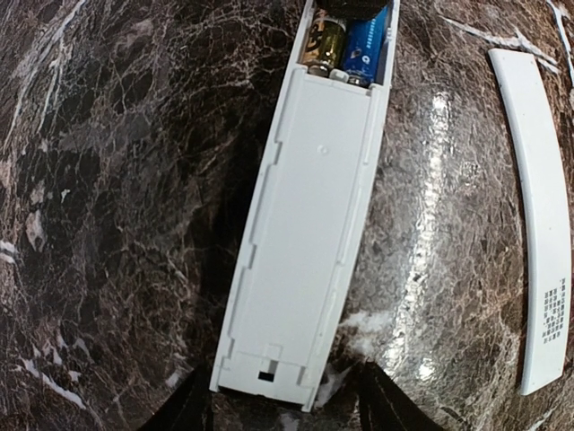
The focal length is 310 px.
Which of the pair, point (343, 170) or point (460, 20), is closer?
point (343, 170)

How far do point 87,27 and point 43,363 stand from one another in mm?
151

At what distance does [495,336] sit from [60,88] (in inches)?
8.13

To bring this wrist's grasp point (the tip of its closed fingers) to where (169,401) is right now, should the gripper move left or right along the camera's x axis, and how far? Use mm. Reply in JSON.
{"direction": "left", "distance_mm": 32}

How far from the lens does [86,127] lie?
100 mm

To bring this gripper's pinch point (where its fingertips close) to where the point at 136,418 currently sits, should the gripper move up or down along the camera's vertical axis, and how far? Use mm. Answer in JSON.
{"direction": "down", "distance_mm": 28}

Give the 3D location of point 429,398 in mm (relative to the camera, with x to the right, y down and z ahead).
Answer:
(58, 70, 96)

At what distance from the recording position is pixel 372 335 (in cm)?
9.7

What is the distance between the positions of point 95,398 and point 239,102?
0.131 m

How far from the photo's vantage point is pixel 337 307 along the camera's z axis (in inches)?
2.90

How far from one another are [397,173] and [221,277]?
2.67 inches

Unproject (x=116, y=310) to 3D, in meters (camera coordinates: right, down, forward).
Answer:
(-0.060, 0.034, 0.098)

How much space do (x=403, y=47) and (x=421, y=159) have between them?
0.145ft

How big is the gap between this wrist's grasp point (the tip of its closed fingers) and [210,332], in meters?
0.030

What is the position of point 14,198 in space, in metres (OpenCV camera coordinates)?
(-0.116, -0.008, 0.100)

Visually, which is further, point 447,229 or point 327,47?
point 447,229

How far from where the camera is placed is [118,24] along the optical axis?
0.100 metres

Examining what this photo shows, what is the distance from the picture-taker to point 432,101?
97mm

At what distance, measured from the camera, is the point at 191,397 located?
71 mm

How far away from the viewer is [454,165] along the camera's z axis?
0.318 ft

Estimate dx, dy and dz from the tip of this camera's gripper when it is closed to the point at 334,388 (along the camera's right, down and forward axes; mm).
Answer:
(17, 7, 4)

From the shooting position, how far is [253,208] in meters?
0.075

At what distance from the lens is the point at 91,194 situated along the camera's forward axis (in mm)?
99

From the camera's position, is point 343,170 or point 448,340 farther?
point 448,340

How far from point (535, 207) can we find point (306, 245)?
0.097 metres
